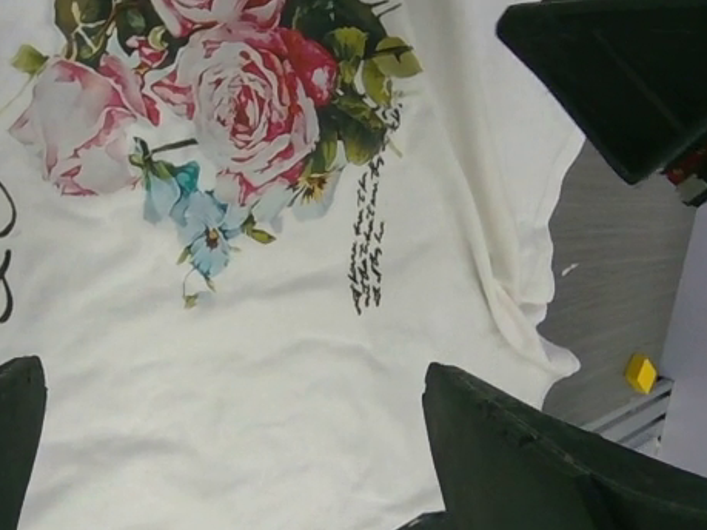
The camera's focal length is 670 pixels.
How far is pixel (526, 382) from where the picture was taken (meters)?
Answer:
0.529 meters, roughly.
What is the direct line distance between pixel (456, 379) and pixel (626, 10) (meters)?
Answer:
roughly 0.170 meters
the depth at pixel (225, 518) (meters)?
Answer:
Close to 0.319 meters.
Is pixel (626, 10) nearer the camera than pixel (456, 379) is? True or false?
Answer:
false
